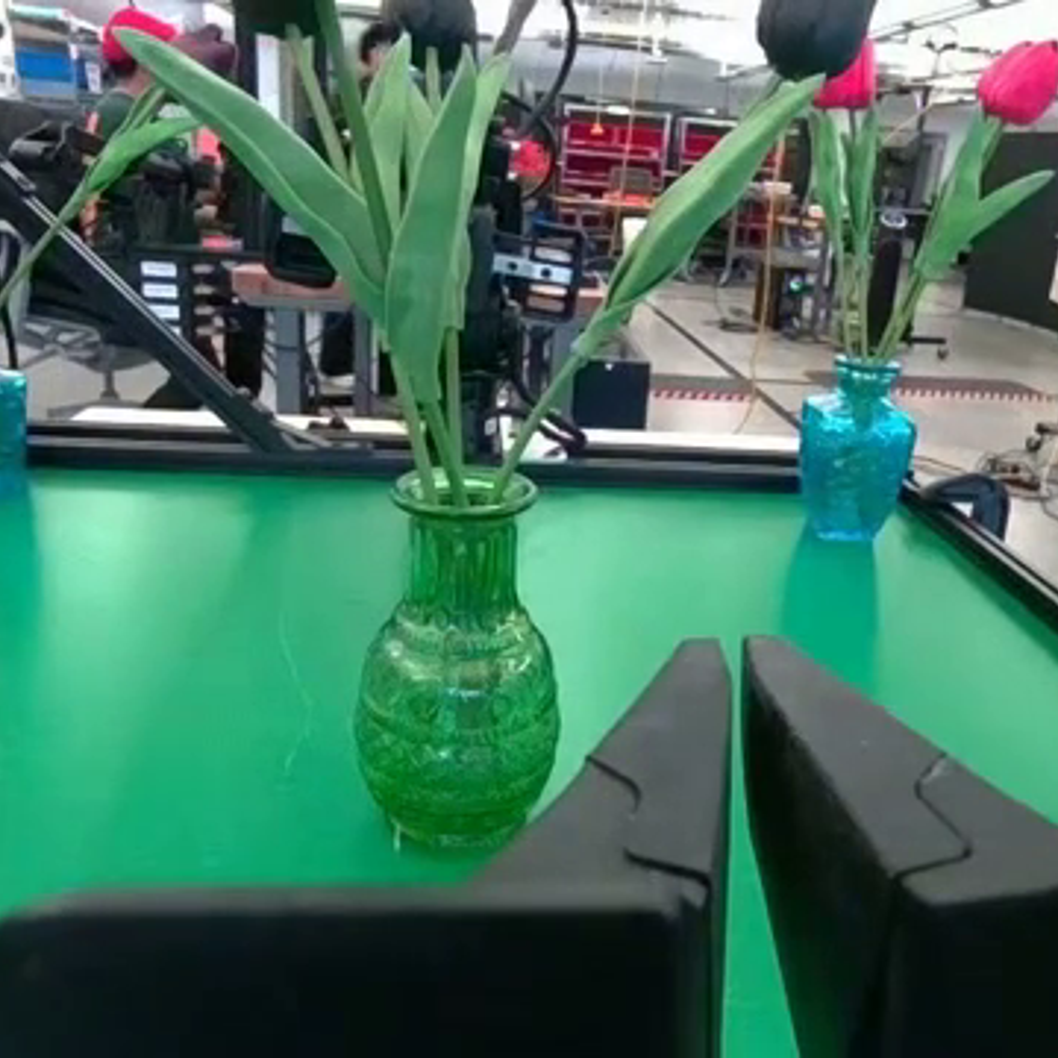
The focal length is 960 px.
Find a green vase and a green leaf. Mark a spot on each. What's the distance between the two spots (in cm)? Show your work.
Green vase: at (459, 709), depth ≈ 32.2 cm
Green leaf: at (439, 207), depth ≈ 24.7 cm
Gap across the image ≈ 14.5 cm
Depth gap = 32.2 - 24.7 = 7.5 cm
Straight-line distance = √(gap across the image² + depth gap²) = √(14.5² + 7.5²) = 16.3 cm
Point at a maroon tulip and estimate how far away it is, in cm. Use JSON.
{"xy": [1021, 83], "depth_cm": 56.1}
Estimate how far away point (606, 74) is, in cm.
472.1
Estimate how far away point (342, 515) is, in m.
0.654
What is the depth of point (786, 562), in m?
0.644
